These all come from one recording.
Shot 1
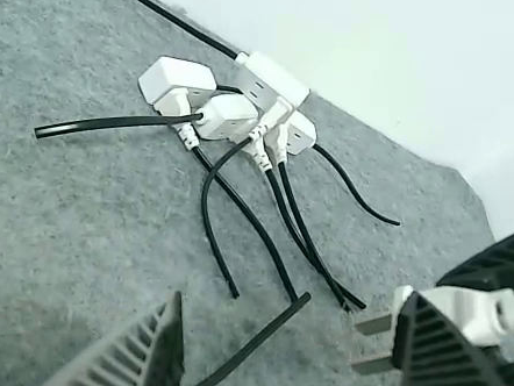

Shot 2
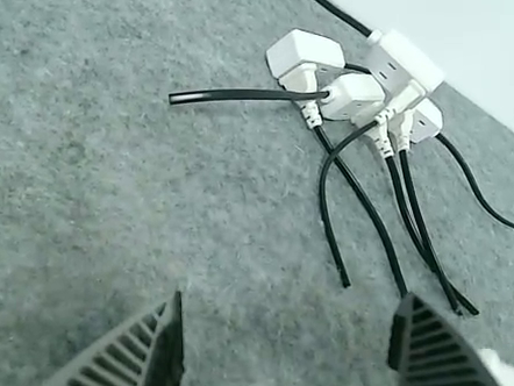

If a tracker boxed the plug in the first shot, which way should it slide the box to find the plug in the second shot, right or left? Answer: right
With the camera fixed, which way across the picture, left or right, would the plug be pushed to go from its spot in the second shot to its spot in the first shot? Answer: left
